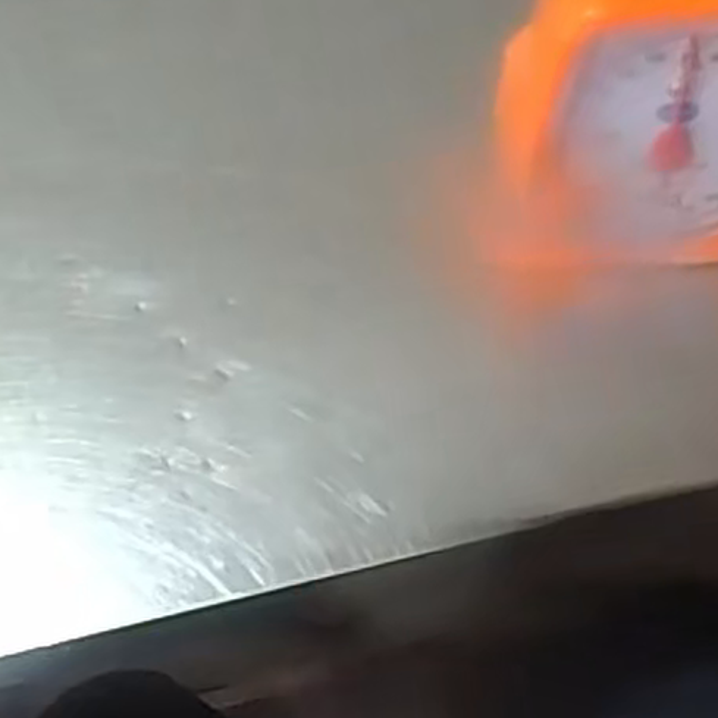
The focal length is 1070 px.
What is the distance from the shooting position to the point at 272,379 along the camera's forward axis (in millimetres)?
436

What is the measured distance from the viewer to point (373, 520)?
0.402 meters

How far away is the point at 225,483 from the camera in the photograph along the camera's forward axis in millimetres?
411

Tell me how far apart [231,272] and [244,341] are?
37 millimetres

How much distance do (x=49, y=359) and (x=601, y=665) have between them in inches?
12.84

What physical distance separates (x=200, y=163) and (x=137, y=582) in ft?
0.693

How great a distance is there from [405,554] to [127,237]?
196 millimetres

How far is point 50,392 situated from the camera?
434 millimetres

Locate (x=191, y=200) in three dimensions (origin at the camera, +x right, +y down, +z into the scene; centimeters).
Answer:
(-7.8, -7.4, 49.4)

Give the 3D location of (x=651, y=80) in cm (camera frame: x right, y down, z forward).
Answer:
(10.7, -10.3, 39.4)

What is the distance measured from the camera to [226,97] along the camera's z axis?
0.534 metres

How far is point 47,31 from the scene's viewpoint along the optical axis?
55.8 centimetres

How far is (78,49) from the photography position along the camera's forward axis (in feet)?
1.807

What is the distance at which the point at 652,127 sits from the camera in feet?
1.334

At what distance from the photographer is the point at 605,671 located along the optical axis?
22.17 inches

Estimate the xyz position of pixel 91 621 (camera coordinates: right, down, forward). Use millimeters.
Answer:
(-99, 97, 392)

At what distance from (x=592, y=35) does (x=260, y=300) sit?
0.562ft

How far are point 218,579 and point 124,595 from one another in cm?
3.6
